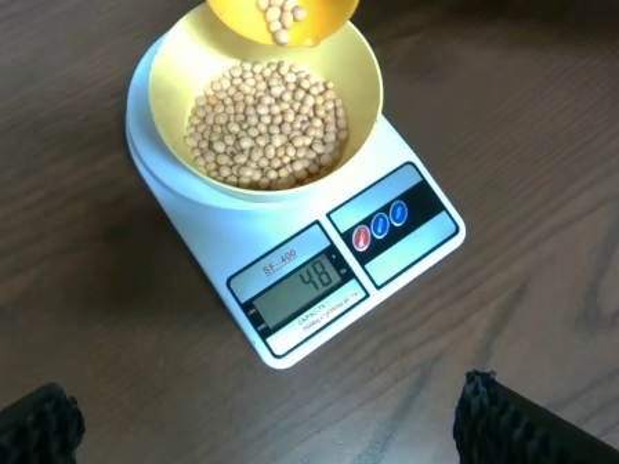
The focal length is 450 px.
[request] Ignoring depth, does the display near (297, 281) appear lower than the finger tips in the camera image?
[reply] No.
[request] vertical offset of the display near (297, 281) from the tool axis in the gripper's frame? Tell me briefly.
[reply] Move 0.062 metres down.
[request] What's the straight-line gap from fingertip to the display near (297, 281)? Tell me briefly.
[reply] The display near (297, 281) is 0.174 metres away.
